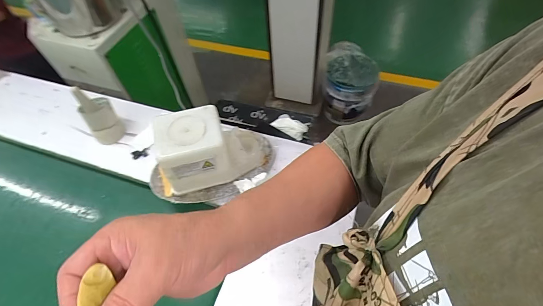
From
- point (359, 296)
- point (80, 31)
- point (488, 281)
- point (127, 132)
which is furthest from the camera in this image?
point (80, 31)

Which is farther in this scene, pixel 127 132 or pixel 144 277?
pixel 127 132

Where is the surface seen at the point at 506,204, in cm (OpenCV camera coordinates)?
(13.4, 2.9, 16.6)

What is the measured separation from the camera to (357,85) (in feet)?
5.154

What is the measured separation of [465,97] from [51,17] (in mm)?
1334

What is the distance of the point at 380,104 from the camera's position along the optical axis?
6.048 ft

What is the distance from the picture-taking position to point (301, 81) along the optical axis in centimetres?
176.4

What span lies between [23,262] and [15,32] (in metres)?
1.001

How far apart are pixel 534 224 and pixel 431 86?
212.5cm

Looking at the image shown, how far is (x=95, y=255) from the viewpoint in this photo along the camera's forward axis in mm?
207

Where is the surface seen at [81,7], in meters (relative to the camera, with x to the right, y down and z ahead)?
(-0.672, -0.516, 1.034)

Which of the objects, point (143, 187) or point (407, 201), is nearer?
point (407, 201)

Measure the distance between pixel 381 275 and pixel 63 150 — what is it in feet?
3.224

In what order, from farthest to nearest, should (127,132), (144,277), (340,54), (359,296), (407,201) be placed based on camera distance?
(340,54) → (127,132) → (359,296) → (407,201) → (144,277)

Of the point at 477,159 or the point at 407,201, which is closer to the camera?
the point at 477,159

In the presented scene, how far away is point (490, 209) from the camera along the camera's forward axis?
0.570ft

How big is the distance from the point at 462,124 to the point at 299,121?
79.0 centimetres

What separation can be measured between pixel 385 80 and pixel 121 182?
5.274 ft

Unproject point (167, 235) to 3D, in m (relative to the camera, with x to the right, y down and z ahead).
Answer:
(-0.075, 0.059, 0.209)

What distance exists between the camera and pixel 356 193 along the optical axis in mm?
376

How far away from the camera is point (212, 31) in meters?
2.360

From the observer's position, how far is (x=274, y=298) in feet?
2.006

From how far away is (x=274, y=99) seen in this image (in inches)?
72.78
